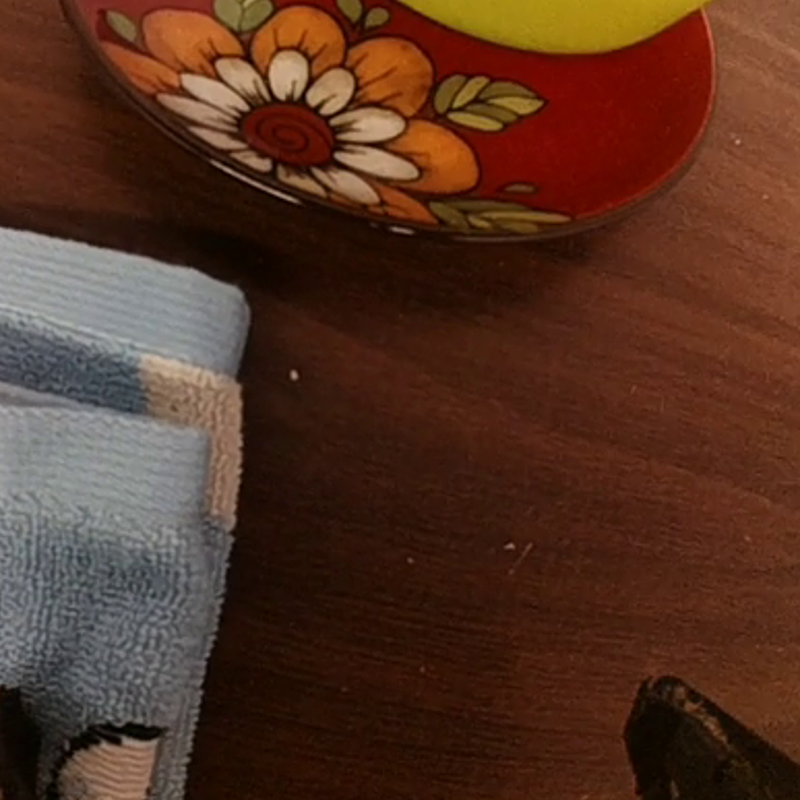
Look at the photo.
Determine whether the towel at (x=54, y=383) is within 0.032 m of the end-effector fingertips. Return a boolean.
false
